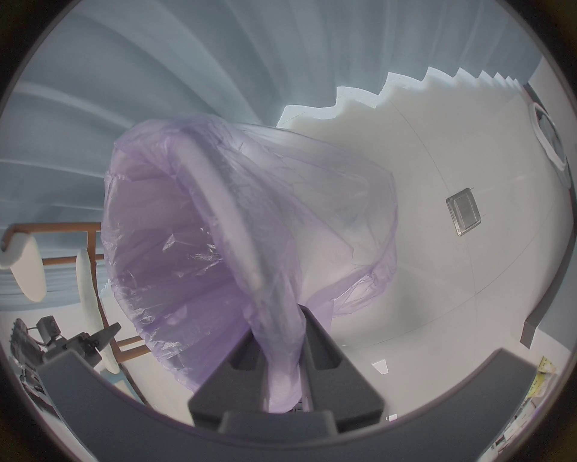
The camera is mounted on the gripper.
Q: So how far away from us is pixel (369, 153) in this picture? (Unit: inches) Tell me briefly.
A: Roughly 15.5 in from the viewpoint.
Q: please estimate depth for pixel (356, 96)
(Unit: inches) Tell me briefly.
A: It's about 15.5 in away.
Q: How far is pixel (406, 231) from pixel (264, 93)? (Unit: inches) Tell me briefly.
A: Estimated: 20.8 in.
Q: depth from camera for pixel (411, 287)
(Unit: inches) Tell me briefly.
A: About 13.8 in.
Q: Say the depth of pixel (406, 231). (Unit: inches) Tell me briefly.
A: Approximately 14.3 in.
